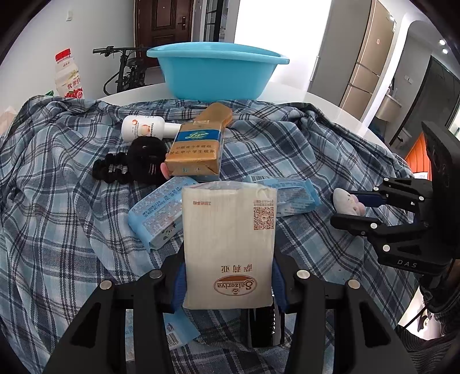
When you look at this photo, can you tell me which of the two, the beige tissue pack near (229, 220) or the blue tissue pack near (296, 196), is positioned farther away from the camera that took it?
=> The farther one is the blue tissue pack.
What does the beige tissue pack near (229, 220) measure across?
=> 4.8 centimetres, roughly.
